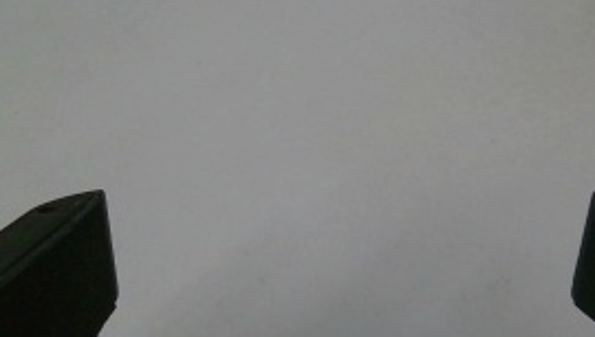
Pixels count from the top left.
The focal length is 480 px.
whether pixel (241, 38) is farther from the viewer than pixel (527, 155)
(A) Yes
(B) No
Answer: (A)
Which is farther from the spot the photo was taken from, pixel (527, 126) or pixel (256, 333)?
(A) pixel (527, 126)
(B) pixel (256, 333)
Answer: (A)
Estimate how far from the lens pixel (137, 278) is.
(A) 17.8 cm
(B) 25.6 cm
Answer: (A)
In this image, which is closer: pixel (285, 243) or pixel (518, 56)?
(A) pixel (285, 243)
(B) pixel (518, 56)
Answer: (A)
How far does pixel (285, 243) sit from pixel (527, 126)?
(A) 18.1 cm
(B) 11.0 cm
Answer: (B)
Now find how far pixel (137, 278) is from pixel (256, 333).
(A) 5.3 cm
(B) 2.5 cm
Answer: (A)
